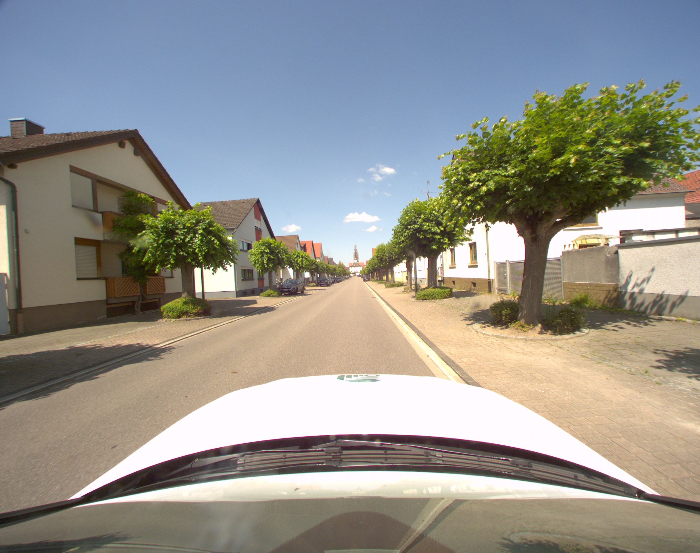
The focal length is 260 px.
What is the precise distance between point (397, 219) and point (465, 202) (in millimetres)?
7823

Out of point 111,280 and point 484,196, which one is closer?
point 484,196

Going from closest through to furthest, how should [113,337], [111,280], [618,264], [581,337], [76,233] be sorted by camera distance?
[581,337] < [618,264] < [113,337] < [76,233] < [111,280]

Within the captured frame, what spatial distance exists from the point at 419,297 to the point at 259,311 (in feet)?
27.5

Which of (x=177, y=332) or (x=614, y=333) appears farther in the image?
(x=177, y=332)

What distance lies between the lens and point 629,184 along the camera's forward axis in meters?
5.06

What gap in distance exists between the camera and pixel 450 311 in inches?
371

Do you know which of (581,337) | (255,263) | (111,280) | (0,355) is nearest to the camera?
(581,337)

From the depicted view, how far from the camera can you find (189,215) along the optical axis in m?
11.4

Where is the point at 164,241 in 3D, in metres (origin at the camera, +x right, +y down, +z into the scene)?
(-7.39, -1.27, 10.16)

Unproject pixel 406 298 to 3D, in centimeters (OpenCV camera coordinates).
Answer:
(309, 137, 1559)

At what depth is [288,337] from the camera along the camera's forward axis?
678 cm

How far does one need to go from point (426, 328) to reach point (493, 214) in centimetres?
333

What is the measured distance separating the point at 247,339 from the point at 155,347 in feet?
7.65

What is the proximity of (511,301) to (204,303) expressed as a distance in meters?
12.2

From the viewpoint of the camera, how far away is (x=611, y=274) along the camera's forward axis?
7.46m

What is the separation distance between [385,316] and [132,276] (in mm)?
13914

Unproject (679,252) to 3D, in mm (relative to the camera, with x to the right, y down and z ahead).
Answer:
(7243, -492, 5847)

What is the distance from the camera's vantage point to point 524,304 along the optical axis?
6.18 meters

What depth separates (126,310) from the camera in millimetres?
13612

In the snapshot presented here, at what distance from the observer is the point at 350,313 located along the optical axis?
1058 cm

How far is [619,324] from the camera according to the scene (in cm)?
588

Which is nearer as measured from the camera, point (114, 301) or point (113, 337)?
point (113, 337)
